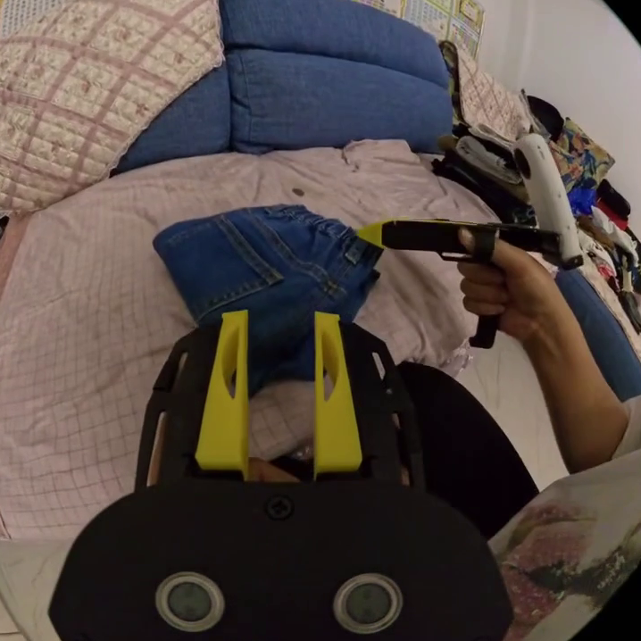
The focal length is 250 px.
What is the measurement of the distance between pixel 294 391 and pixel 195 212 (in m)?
0.543

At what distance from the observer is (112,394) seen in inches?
11.56

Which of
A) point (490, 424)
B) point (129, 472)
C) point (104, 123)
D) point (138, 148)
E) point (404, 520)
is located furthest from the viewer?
point (138, 148)

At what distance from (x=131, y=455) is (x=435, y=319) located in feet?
2.003

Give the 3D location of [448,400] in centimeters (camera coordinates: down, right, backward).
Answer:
(13.2, 21.7, -38.2)

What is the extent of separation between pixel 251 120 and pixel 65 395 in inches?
42.60

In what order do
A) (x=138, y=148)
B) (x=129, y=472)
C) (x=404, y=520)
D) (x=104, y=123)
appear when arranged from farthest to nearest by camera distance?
(x=138, y=148), (x=104, y=123), (x=129, y=472), (x=404, y=520)

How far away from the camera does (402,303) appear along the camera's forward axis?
51.8 cm

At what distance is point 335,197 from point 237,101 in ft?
1.975

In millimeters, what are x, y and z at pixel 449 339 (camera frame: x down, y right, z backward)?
(42, 285, -517)

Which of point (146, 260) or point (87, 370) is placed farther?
point (146, 260)

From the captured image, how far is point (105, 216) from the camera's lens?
0.521 metres

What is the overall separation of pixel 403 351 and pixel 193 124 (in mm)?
1026

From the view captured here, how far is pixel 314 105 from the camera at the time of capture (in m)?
0.829

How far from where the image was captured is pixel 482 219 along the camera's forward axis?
0.896m

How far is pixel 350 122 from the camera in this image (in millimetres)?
950

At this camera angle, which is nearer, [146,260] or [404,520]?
[404,520]

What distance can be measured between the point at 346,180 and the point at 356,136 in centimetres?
41.0

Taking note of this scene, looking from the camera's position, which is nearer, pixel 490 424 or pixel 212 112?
pixel 490 424

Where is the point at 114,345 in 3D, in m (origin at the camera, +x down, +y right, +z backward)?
(0.046, -0.352, -0.336)

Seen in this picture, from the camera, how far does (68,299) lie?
357 millimetres

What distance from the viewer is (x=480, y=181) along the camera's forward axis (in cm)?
97.6

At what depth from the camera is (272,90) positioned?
2.379 feet
